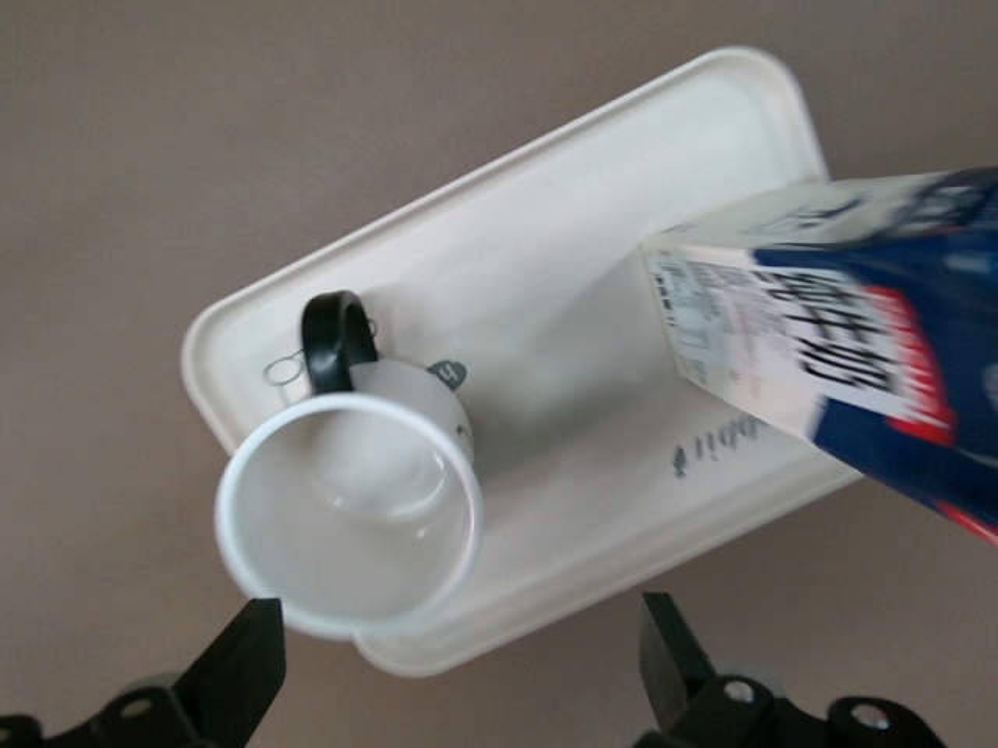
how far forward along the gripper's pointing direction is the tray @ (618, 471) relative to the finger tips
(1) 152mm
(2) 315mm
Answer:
(1) 152mm
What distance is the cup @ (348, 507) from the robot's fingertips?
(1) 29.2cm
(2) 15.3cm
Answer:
(2) 15.3cm
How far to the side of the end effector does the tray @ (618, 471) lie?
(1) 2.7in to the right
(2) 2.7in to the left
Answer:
(1) 2.7in to the right
